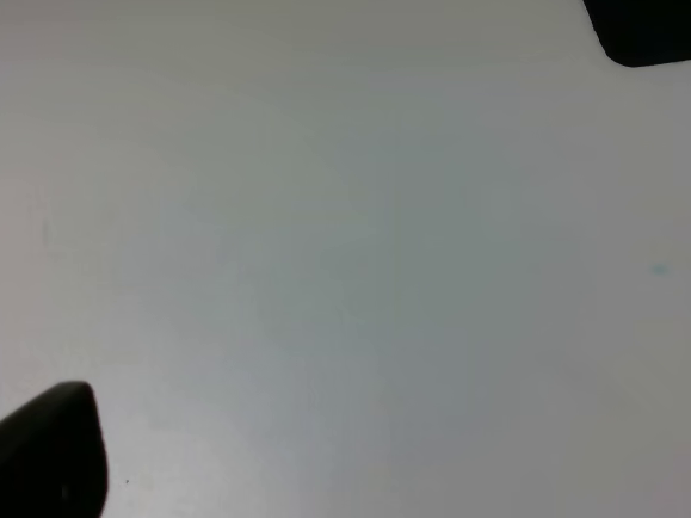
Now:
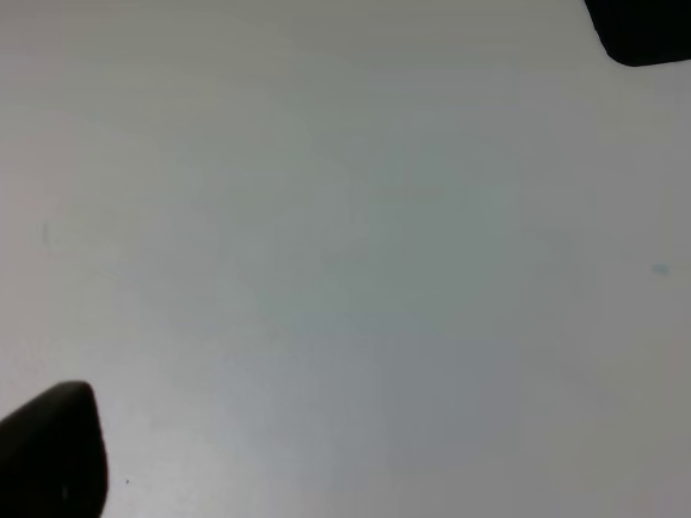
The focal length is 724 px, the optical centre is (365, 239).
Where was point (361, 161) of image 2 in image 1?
[360, 162]
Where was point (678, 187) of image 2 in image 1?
[677, 188]
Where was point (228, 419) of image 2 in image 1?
[228, 419]
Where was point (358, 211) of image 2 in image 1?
[358, 212]
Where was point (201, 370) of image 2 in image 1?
[200, 371]
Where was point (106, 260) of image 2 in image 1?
[106, 261]
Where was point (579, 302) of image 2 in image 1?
[579, 302]
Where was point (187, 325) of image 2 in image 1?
[187, 325]
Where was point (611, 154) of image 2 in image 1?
[611, 155]
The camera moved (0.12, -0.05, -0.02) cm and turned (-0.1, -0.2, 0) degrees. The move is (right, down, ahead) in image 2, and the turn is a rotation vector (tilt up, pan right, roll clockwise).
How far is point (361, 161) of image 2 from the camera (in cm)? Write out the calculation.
Same point in image 1: (360, 162)
Lens distortion: small
Corrected for the turn = (360, 162) rotated by (0.1, 0.2, 0) degrees = (363, 161)
Parallax in x = 363 − 361 = 2 px, too small to triangulate
Depth by eye ≈ 42.8 cm
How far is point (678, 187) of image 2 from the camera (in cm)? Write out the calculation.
Same point in image 1: (677, 188)
Lens distortion: small
Corrected for the turn = (677, 188) rotated by (0.1, 0.2, 0) degrees = (680, 187)
Parallax in x = 680 − 678 = 2 px, too small to triangulate
Depth by eye ≈ 41.4 cm
